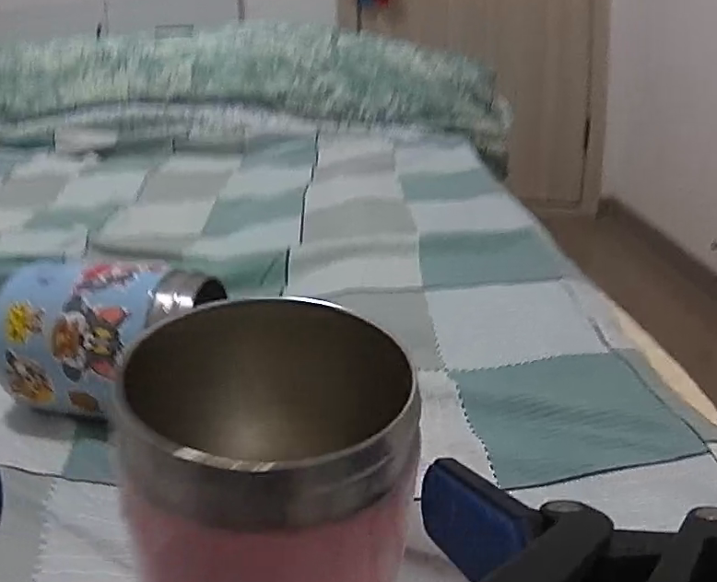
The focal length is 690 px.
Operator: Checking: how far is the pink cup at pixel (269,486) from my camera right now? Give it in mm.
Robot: Its depth is about 127 mm.
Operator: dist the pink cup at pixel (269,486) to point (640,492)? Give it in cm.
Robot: About 19.7 cm.
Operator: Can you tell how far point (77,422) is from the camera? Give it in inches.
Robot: 13.0 in, roughly.
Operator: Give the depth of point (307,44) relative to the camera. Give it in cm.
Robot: It's roughly 105.8 cm from the lens.
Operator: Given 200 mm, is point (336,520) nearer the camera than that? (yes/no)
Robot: Yes
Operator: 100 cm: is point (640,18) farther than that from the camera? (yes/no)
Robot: Yes
